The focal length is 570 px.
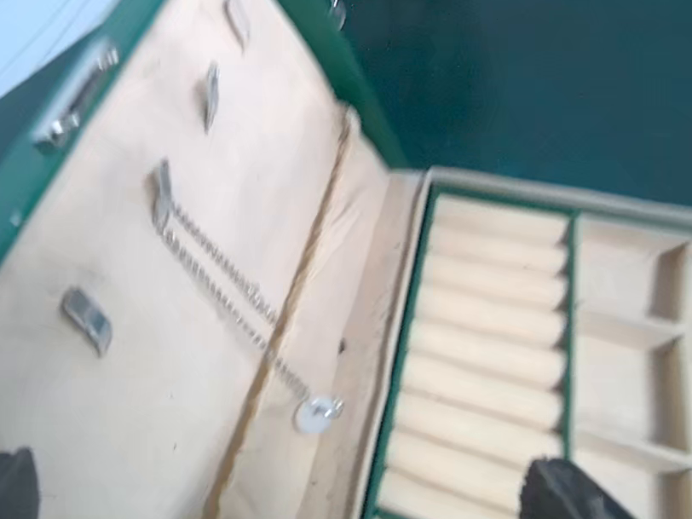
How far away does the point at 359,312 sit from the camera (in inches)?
10.76

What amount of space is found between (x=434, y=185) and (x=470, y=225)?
0.029m

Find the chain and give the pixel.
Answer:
(205, 279)

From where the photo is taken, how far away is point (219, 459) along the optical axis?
0.643 feet

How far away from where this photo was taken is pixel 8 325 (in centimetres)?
12.2

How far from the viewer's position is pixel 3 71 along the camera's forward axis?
44.2 cm

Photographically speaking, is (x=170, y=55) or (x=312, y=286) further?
(x=312, y=286)

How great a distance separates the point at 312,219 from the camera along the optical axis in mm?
244

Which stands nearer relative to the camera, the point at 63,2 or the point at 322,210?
the point at 322,210

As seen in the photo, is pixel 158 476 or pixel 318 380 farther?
pixel 318 380

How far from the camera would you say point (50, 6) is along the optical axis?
1.480 feet

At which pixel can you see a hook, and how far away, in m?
[165, 193], 0.164 m

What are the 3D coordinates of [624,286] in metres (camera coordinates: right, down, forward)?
(0.135, 0.010, 0.304)

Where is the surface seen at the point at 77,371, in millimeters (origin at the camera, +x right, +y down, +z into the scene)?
(-67, 26, 141)

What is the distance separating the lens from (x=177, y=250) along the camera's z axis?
17.1 cm

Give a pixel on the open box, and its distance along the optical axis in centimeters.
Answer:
(622, 387), 27.7 centimeters

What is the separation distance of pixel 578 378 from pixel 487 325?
4.4cm

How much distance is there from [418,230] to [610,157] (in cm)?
15.7

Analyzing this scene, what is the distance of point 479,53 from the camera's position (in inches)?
16.73

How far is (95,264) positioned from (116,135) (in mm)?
32
